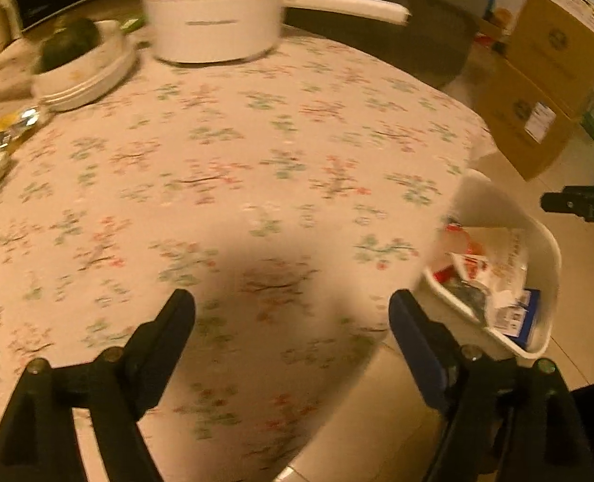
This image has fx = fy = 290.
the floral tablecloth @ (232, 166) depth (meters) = 0.257
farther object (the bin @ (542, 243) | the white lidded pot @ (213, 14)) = bin
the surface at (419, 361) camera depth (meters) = 0.083
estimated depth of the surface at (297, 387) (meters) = 0.172
